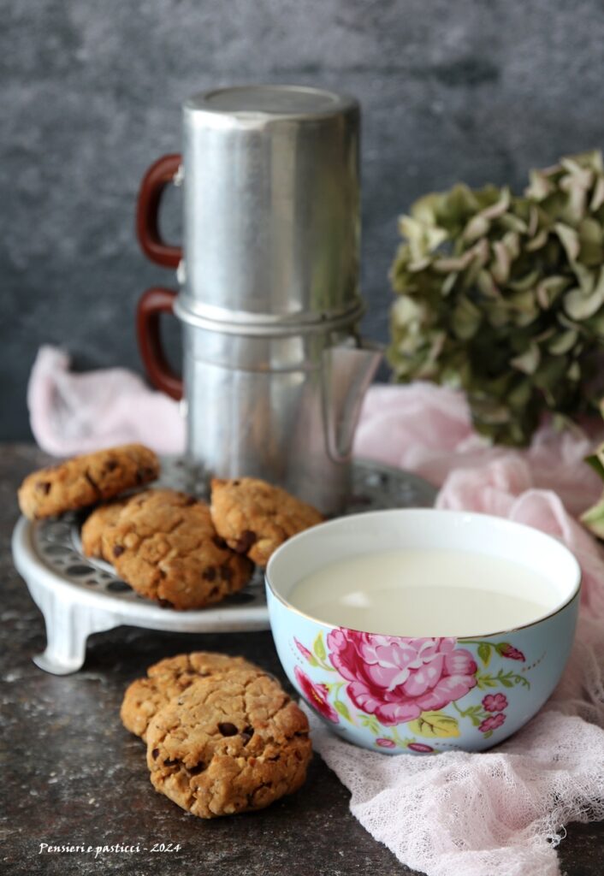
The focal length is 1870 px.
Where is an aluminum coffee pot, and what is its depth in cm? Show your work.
Location: (263, 286)
Opposite edges: (256, 85), (274, 482)
Size in pixels = √((274 - 256)² + (482 - 85)²) = 397 px
Physical size ≈ 18.5 cm
Depth = focal length · physical size / size in pixels = 1870 · 18.5 / 397 = 87.1 cm
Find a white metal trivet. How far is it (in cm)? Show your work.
Location: (117, 603)
Opposite edges: (37, 603), (433, 494)
Size in pixels = √((433 - 37)² + (603 - 494)²) = 411 px
Physical size ≈ 18.2 cm
Depth = focal length · physical size / size in pixels = 1870 · 18.2 / 411 = 82.8 cm
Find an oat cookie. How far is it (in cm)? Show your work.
Location: (227, 745)
Opposite edges: (147, 765), (307, 726)
Size in pixels = √((307 - 147)² + (765 - 726)²) = 165 px
Physical size ≈ 6.3 cm
Depth = focal length · physical size / size in pixels = 1870 · 6.3 / 165 = 71.4 cm
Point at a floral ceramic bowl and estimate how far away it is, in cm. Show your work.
Location: (427, 664)
Opposite edges: (275, 632), (571, 643)
Size in pixels = √((571 - 275)² + (643 - 632)²) = 296 px
Physical size ≈ 11.7 cm
Depth = focal length · physical size / size in pixels = 1870 · 11.7 / 296 = 73.9 cm
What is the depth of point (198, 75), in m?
1.058
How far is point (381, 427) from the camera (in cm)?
103.4
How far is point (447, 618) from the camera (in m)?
0.745
